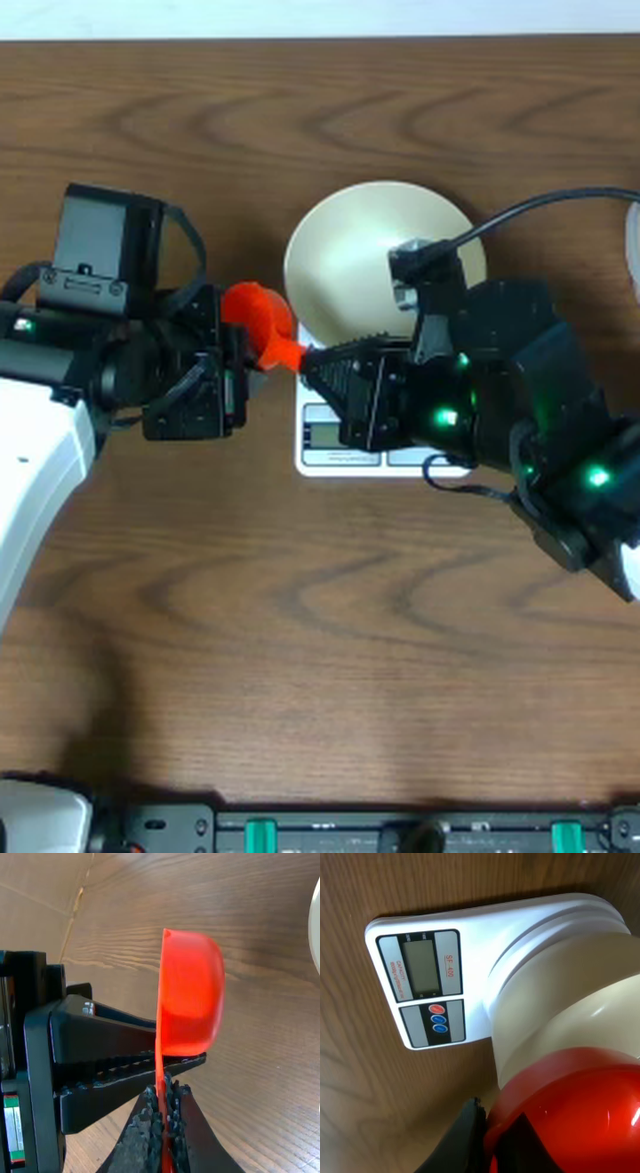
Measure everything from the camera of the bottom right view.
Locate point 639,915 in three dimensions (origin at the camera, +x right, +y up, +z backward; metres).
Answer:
(0.153, 0.093, -0.268)

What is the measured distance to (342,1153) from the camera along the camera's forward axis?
501 millimetres

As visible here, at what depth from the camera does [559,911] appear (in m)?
0.209

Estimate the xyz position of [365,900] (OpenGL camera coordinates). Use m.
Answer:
(-0.071, 0.070, -0.183)

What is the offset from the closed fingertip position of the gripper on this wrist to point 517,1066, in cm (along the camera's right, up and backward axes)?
(2.1, -0.1, -9.4)

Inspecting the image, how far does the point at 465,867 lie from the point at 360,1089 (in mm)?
286

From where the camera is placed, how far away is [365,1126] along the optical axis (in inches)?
17.53

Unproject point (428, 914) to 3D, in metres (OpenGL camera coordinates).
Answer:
(-0.035, 0.069, -0.203)

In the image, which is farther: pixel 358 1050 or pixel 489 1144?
pixel 358 1050

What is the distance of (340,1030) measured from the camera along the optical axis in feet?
0.876

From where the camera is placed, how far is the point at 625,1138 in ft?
0.344

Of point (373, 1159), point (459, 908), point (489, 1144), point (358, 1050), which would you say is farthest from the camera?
point (373, 1159)

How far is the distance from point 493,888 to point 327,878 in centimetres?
10.3

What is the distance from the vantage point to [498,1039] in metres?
0.205

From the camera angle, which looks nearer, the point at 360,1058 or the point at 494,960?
the point at 494,960

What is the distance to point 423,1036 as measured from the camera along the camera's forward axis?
0.287 meters

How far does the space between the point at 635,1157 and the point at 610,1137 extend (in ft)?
0.043

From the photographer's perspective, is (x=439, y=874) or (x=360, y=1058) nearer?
(x=439, y=874)

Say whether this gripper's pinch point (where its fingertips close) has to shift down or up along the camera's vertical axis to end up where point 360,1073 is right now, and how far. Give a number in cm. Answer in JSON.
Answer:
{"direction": "down", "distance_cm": 3.5}

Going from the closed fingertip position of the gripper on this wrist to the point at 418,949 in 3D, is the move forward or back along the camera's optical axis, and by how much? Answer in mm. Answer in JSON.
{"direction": "forward", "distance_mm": 108}

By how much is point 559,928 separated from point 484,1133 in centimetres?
16.6

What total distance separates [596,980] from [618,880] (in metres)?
0.123

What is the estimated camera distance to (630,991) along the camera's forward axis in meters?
0.250

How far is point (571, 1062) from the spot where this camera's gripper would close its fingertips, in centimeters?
3.2

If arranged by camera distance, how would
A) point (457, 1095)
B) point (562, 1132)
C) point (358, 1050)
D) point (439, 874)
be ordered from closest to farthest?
point (562, 1132), point (439, 874), point (358, 1050), point (457, 1095)

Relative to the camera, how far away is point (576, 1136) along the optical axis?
103 mm

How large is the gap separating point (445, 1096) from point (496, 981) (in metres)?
0.278
